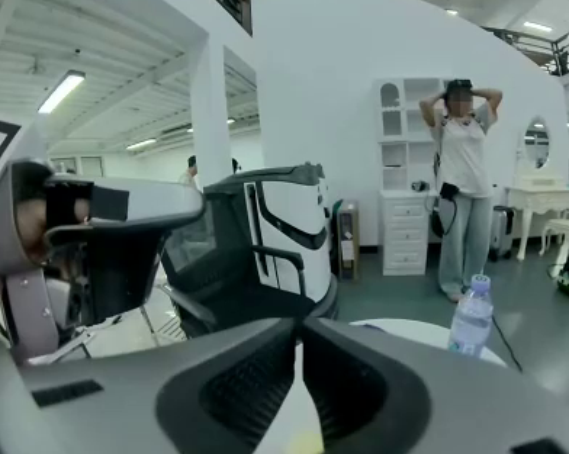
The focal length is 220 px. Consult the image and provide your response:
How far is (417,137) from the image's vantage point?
1.788 meters

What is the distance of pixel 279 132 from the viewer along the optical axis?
2374 millimetres

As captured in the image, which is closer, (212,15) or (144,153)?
(212,15)

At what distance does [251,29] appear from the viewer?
85.32 inches

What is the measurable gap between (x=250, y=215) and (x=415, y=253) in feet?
4.839

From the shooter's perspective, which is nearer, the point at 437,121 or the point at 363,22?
the point at 437,121

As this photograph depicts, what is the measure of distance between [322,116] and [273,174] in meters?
1.435

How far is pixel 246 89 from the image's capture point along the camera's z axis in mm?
3382

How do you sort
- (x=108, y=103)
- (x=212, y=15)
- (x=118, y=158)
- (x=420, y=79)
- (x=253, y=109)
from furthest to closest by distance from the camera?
(x=118, y=158) > (x=253, y=109) > (x=108, y=103) > (x=420, y=79) > (x=212, y=15)

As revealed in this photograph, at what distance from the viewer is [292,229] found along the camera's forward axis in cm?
119.6

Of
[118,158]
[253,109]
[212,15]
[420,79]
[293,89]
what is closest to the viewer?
[212,15]

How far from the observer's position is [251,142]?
15.305 feet

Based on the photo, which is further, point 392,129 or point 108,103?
point 108,103

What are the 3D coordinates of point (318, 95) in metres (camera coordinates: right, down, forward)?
(0.360, -1.441, 2.118)

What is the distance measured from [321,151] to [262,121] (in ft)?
2.648

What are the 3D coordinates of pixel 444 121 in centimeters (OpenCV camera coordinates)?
(108.8, -71.2, 116.4)

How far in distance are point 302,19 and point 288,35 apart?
263 millimetres

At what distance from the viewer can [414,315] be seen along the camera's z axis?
4.376 feet

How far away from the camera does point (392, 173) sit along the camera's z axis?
196.6 cm

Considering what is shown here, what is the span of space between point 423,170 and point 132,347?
3.194m

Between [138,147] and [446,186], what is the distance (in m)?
6.632

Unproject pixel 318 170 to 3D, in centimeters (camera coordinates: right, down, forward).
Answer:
(31.6, -52.5, 196.3)

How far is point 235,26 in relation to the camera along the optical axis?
1782mm
